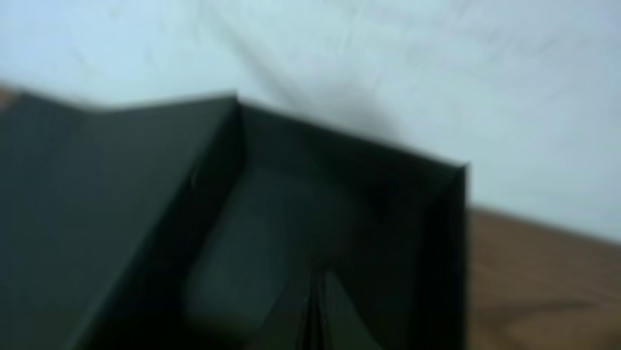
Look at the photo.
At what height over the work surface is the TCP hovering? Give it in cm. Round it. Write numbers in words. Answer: Fifteen centimetres.
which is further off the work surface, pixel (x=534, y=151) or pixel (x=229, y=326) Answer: Pixel (x=534, y=151).
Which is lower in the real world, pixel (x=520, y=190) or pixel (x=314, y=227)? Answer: Pixel (x=314, y=227).
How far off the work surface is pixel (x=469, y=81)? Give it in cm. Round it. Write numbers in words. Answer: Twelve centimetres.
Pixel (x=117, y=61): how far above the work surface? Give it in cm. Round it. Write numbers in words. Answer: Five centimetres.
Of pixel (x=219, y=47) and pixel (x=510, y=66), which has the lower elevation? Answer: Pixel (x=219, y=47).
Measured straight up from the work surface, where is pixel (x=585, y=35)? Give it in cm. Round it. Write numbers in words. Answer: Sixteen centimetres.
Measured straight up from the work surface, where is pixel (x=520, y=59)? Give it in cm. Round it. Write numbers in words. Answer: Fourteen centimetres.
